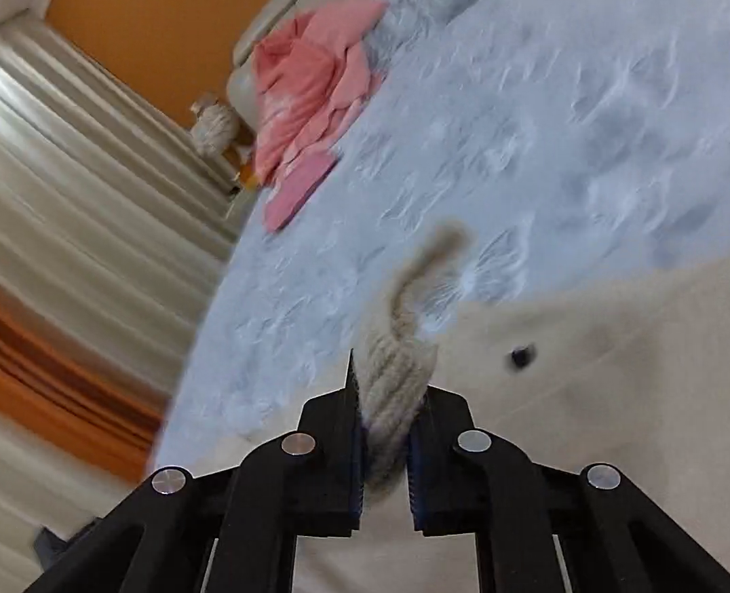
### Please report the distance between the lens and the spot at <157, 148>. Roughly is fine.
Its depth is about 1991 mm.

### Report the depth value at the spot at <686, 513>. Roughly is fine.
Maybe 136 mm.

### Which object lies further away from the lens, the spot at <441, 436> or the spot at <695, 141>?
The spot at <695, 141>, by depth.

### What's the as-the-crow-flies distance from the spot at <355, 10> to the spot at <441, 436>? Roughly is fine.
1346 mm or so.

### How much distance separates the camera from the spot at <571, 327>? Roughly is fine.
Looks like 254 mm.

